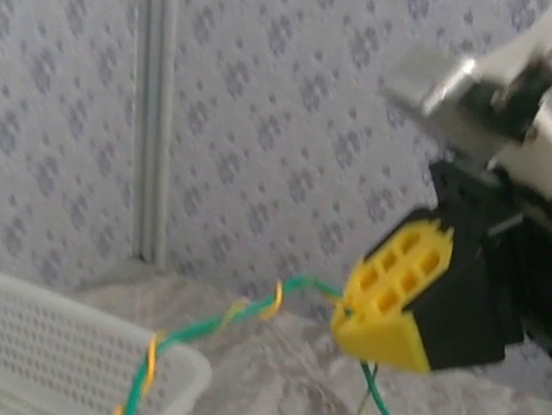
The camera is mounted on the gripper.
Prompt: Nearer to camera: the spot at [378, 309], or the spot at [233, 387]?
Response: The spot at [378, 309].

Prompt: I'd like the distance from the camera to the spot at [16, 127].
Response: Approx. 667 millimeters.

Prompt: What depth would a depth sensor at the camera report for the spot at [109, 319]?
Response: Approx. 534 millimeters.

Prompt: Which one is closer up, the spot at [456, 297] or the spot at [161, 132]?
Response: The spot at [456, 297].

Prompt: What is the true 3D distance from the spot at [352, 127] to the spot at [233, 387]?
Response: Approx. 366 millimeters.

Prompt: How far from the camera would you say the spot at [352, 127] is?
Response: Approx. 775 millimeters.

